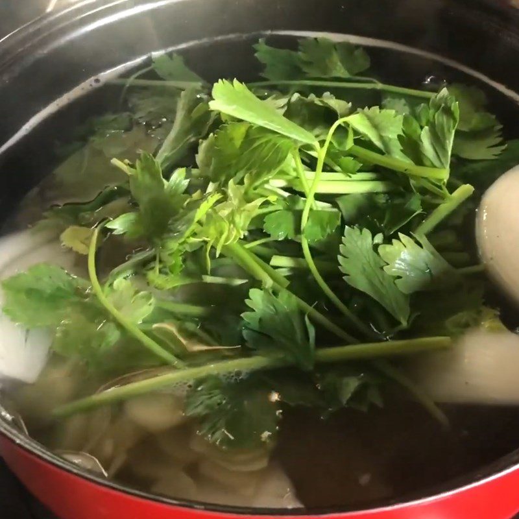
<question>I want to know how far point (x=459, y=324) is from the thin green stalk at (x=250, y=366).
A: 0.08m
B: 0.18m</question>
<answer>A</answer>
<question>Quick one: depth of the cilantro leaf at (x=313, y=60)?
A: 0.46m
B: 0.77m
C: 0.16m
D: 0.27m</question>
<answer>A</answer>
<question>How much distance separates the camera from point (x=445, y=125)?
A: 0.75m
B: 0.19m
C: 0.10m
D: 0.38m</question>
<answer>D</answer>
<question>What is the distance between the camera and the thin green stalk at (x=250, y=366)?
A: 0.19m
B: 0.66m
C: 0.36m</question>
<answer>C</answer>
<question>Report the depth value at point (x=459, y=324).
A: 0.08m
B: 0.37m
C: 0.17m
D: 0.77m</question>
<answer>B</answer>
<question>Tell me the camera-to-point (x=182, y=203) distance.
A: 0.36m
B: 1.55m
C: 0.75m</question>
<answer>A</answer>
